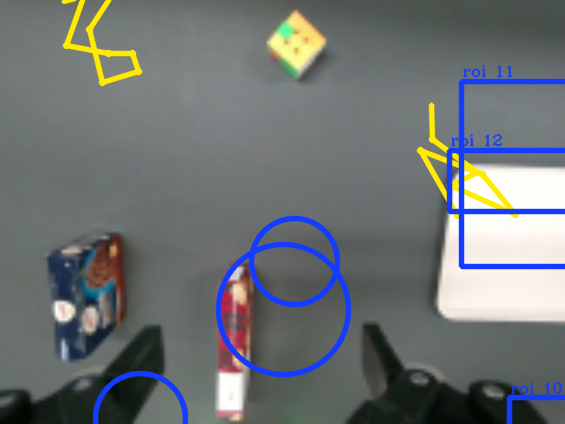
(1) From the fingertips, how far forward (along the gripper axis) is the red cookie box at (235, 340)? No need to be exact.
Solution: Around 13 in
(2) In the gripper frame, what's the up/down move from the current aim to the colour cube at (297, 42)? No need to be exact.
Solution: 9 in up
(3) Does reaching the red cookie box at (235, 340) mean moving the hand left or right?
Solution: Left
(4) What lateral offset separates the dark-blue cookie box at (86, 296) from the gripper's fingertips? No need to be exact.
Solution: 11 in to the left
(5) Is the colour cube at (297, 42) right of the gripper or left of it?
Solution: Right
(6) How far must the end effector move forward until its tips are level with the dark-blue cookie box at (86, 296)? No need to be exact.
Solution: Around 12 in
